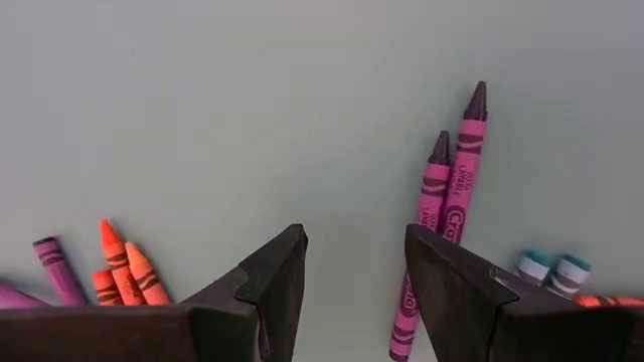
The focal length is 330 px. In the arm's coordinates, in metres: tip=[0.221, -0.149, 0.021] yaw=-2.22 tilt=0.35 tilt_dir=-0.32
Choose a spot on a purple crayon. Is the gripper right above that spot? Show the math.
Purple crayon: pixel (47, 247)
Where the gripper would land: (356, 232)
Offset right in the image ≈ -0.150 m
Offset up in the image ≈ -0.012 m
Image right, in the arm's axes = (cos(yaw), sin(yaw)) = (cos(-2.22), sin(-2.22)) = (-0.605, -0.797)
Image up, in the arm's axes = (-sin(yaw), cos(yaw)) = (0.797, -0.605)
Move = offset right × image right + offset up × image up = -0.150 × (-0.605, -0.797) + (-0.012) × (0.797, -0.605) = (0.081, 0.127) m
Target = tip + move = (0.221, -0.149) + (0.081, 0.127) = (0.302, -0.022) m
Length of the move = √(0.081² + 0.127²) = 0.151 m
Lined up (within 0.02 m)? 0.151 ≥ 0.02, so no
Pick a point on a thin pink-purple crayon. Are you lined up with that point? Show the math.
Thin pink-purple crayon: pixel (437, 170)
Where the gripper would land: (356, 232)
Offset right in the image ≈ 0.028 m
Offset up in the image ≈ 0.024 m
Image right, in the arm's axes = (cos(yaw), sin(yaw)) = (cos(-2.22), sin(-2.22)) = (-0.605, -0.797)
Image up, in the arm's axes = (-sin(yaw), cos(yaw)) = (0.797, -0.605)
Move = offset right × image right + offset up × image up = 0.028 × (-0.605, -0.797) + 0.024 × (0.797, -0.605) = (0.002, -0.037) m
Target = tip + move = (0.221, -0.149) + (0.002, -0.037) = (0.223, -0.186) m
Length of the move = √(0.002² + (-0.037)²) = 0.037 m
Lined up (within 0.02 m)? 0.037 ≥ 0.02, so no
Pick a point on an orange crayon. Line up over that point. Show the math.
Orange crayon: pixel (155, 295)
Where the gripper would land: (356, 232)
Offset right in the image ≈ -0.091 m
Offset up in the image ≈ -0.032 m
Image right, in the arm's axes = (cos(yaw), sin(yaw)) = (cos(-2.22), sin(-2.22)) = (-0.605, -0.797)
Image up, in the arm's axes = (-sin(yaw), cos(yaw)) = (0.797, -0.605)
Move = offset right × image right + offset up × image up = -0.091 × (-0.605, -0.797) + (-0.032) × (0.797, -0.605) = (0.030, 0.092) m
Target = tip + move = (0.221, -0.149) + (0.030, 0.092) = (0.251, -0.057) m
Length of the move = √(0.030² + 0.092²) = 0.097 m
Lined up to begin with (within 0.02 m)? 0.097 ≥ 0.02, so no
